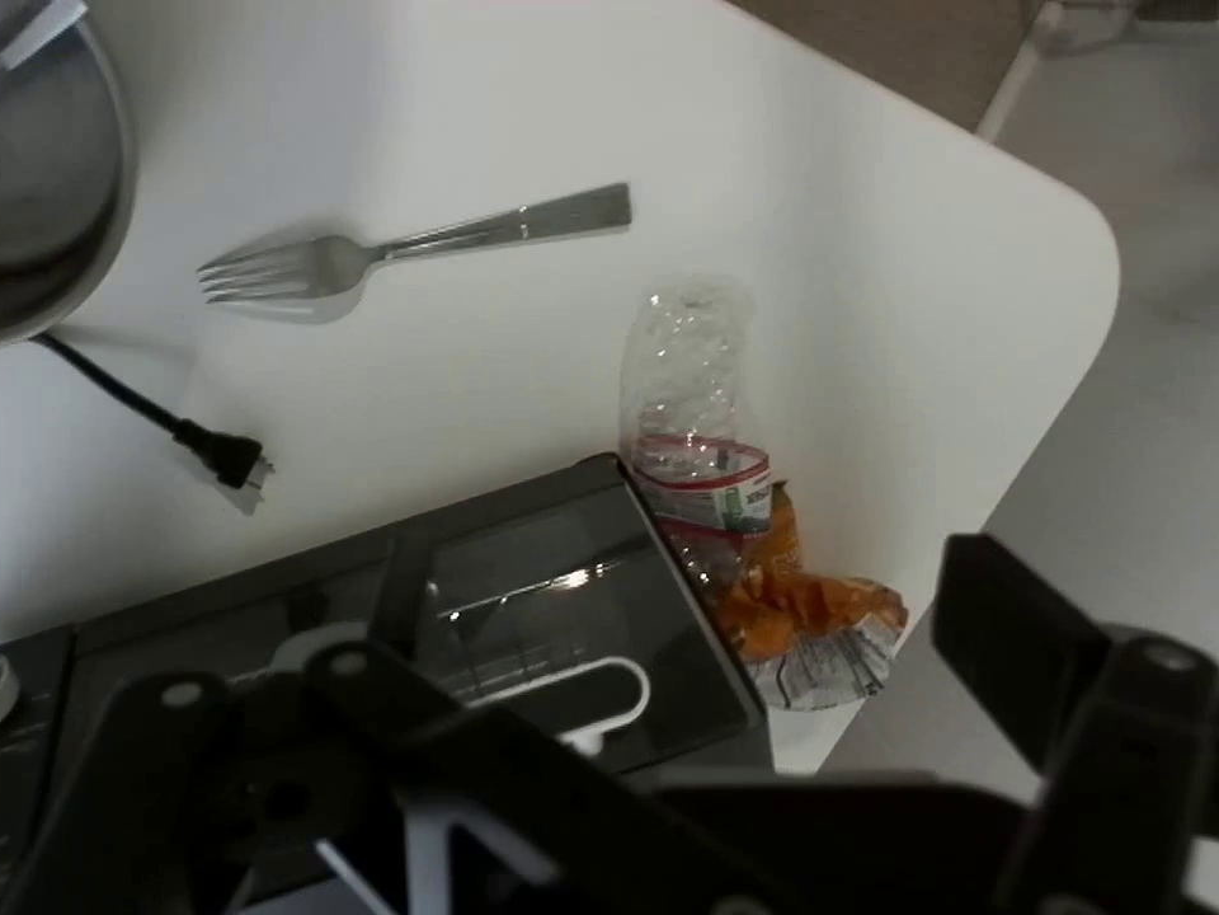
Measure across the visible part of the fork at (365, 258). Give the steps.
Actual span ~ 20.9 cm
Edges: (203, 288), (630, 211)
Span in the image = sqrt((630 - 203)**2 + (288 - 211)**2) = 434 px
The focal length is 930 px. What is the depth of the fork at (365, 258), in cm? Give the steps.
Distance = focal length * actual span / span in the image = 930 * 20.9 / 434 = 44.8 cm
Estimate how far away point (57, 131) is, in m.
0.389
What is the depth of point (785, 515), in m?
0.516
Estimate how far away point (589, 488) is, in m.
0.488
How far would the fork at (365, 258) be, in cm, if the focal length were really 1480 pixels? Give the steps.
Distance = focal length * actual span / span in the image = 1480 * 20.9 / 434 = 71.3 cm
